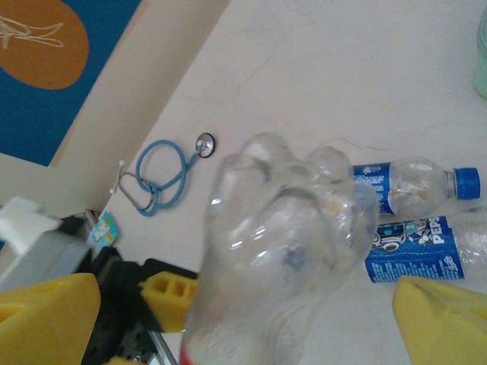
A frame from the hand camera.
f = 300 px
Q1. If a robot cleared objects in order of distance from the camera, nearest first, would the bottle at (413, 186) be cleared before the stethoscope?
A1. yes

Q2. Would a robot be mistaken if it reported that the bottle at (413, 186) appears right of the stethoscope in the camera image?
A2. no

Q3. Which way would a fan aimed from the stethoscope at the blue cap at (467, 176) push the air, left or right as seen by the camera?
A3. right

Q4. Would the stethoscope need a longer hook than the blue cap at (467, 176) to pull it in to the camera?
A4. yes

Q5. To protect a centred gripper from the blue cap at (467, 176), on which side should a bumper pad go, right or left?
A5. right

